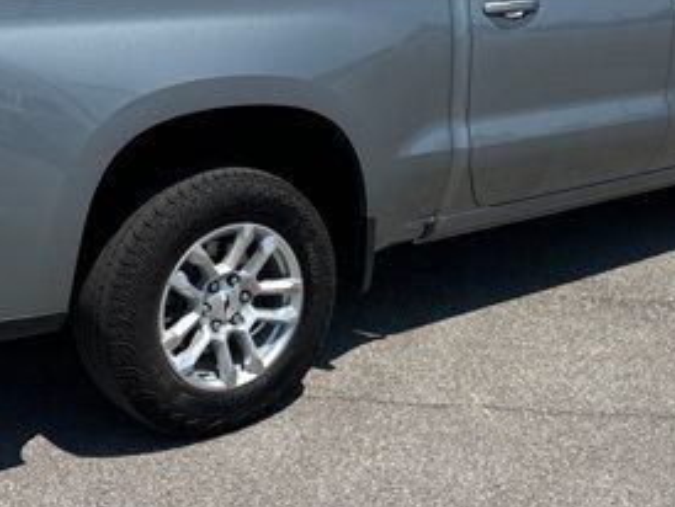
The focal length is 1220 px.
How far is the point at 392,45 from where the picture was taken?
373 cm

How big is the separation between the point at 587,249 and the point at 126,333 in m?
2.78

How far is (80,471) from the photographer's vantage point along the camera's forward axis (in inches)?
138

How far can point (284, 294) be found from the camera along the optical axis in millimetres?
3714

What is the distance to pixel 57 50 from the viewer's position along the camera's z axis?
3041mm

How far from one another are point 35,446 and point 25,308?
0.62 meters

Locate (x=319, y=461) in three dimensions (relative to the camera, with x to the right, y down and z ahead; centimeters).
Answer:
(-5, 60, 356)

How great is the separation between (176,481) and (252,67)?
1176mm

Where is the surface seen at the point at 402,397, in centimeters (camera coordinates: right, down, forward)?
(21, 46, 398)

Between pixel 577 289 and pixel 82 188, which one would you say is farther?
pixel 577 289

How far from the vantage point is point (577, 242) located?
5.65m

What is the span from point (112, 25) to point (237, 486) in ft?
4.28

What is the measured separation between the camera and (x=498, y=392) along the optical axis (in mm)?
4003

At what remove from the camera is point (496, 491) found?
3372 mm

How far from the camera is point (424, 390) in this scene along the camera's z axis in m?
4.03

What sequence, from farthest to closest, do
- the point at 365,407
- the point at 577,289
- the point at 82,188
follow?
1. the point at 577,289
2. the point at 365,407
3. the point at 82,188

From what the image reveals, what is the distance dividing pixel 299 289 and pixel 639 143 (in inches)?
64.7

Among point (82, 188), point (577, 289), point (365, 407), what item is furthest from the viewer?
point (577, 289)

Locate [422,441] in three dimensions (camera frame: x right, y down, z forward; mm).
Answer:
(253, 557, 3663)

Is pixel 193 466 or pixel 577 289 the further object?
pixel 577 289

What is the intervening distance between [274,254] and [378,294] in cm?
137

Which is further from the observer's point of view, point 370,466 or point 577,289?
point 577,289

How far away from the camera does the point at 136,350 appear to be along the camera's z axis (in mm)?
3394
